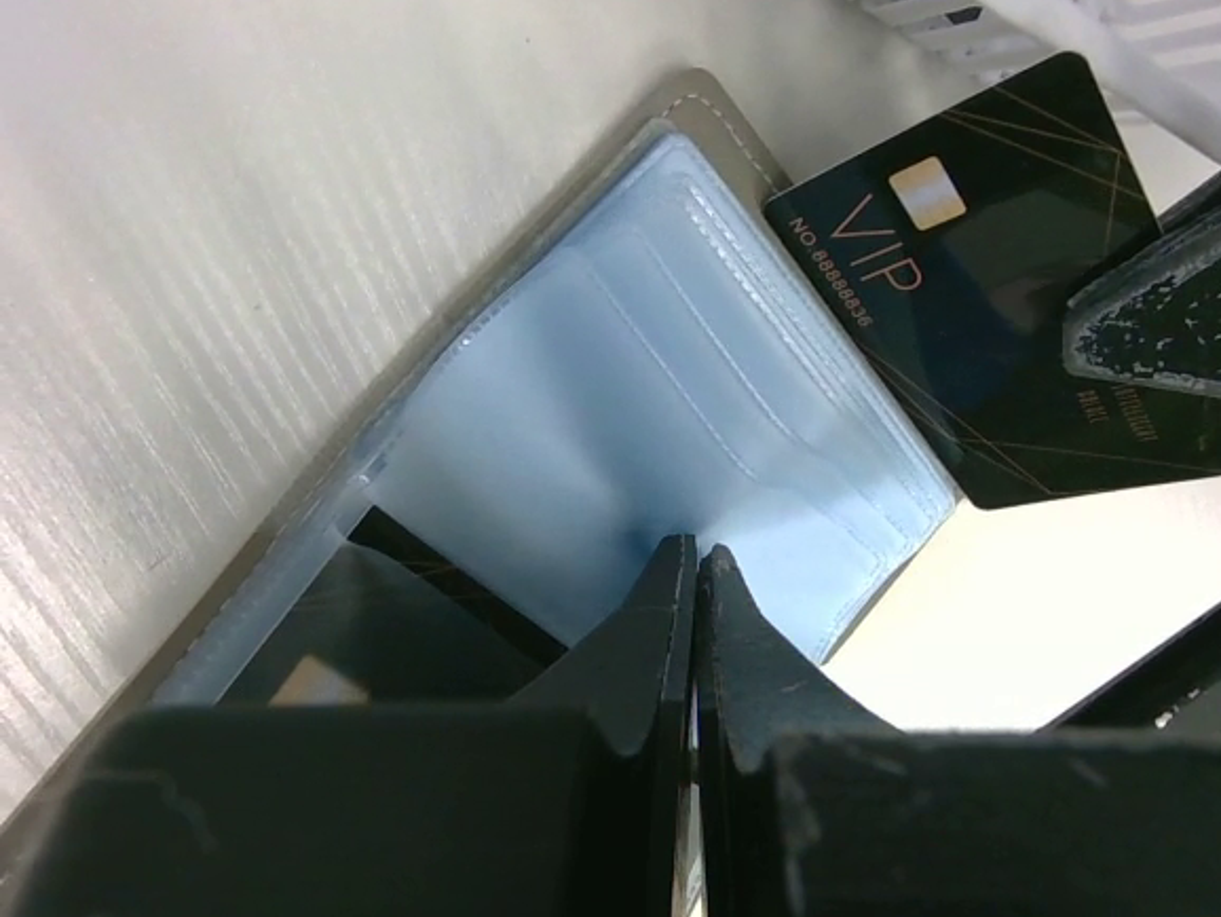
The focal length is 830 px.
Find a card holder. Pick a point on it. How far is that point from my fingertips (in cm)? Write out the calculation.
Where the fingertips would meet: pixel (692, 566), depth ≈ 14.9 cm
Card holder: pixel (660, 385), depth ≈ 13.6 cm
Forward = object depth - fingertip depth = 13.6 - 14.9 = -1.3 cm
Right of the fingertips ≈ -0.5 cm
Down from the fingertips ≈ -3.1 cm
Distance = √(forward² + right² + down²) = √((-1.3)² + (-0.5)² + (-3.1)²) = 3.4 cm
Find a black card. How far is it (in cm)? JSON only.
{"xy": [951, 241], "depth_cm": 13.3}
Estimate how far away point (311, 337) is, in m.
0.122
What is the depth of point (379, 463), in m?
0.119
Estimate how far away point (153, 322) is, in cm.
11.4
